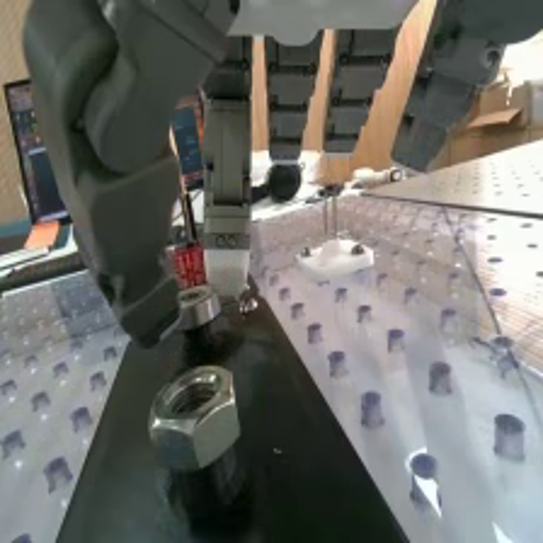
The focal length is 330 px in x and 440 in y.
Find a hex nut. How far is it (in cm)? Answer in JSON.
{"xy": [195, 418], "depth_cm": 6.8}
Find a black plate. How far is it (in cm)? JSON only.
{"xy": [279, 486], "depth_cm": 7.3}
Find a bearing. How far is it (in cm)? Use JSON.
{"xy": [202, 309], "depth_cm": 13.4}
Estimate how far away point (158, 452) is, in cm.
7.0
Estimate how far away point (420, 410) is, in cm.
9.4
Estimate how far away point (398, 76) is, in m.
2.79
